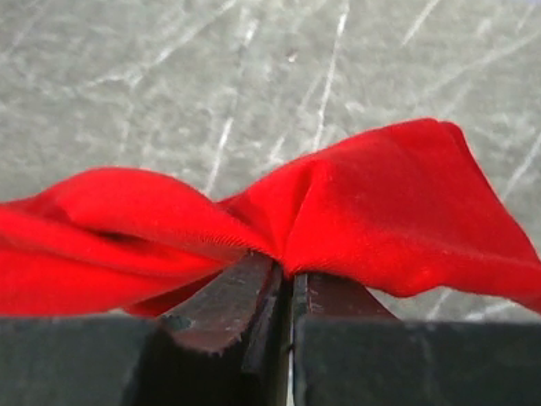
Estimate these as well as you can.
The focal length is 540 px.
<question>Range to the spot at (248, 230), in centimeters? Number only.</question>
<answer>12.5</answer>
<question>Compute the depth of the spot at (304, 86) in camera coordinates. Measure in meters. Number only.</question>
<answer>0.509</answer>
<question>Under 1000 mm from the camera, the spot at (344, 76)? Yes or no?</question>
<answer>Yes.</answer>
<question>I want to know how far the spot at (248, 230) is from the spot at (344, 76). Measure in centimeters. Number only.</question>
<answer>39.5</answer>
